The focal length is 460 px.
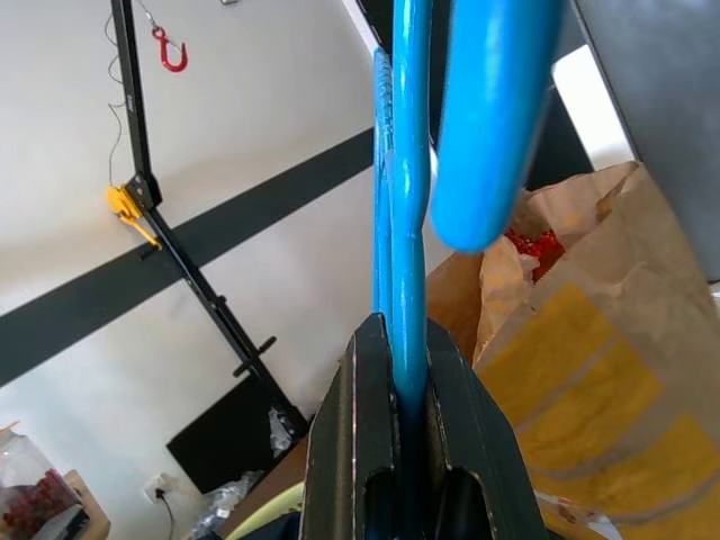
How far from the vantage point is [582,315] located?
0.27m

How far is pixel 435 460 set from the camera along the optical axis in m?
0.07

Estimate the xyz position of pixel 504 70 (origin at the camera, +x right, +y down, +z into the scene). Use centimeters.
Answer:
(1.5, -2.1, 4.8)

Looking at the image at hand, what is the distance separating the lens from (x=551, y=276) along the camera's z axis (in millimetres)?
271

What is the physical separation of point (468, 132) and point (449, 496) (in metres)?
0.05

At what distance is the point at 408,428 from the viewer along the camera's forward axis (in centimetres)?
7.6

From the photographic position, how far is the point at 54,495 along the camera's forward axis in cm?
90.6

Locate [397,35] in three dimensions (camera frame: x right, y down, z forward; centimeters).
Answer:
(0.6, -4.1, 8.1)

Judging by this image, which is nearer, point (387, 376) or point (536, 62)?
point (536, 62)

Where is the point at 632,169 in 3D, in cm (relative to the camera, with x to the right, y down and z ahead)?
(21.2, -7.5, 35.8)

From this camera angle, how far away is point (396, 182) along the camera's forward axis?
0.258 feet

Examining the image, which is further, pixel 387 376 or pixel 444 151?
pixel 387 376

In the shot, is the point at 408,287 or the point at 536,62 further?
the point at 408,287

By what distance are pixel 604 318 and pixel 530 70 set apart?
0.26 metres

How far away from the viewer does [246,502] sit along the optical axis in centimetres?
72.3

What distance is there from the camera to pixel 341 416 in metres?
0.07

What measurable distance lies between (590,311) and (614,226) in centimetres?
8.0

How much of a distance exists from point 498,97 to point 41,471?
1192mm

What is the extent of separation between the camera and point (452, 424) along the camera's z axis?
69 mm

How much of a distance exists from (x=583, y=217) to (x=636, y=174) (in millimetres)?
49

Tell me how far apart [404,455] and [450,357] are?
19 millimetres
